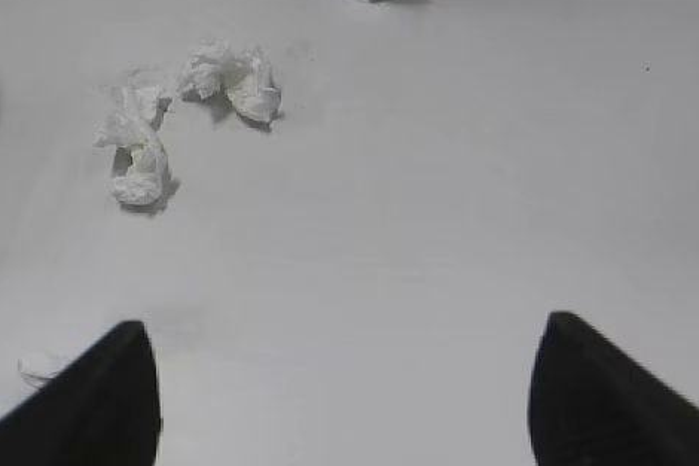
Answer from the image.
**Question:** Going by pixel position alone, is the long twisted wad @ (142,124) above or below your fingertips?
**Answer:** above

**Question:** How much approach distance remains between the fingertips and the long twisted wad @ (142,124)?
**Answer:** approx. 34.9 cm

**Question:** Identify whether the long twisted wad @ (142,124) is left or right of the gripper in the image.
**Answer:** left

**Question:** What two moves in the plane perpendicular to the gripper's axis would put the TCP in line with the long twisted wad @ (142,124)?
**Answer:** 12.4 cm to the left; 6.0 cm down

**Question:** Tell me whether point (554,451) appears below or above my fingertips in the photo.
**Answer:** below

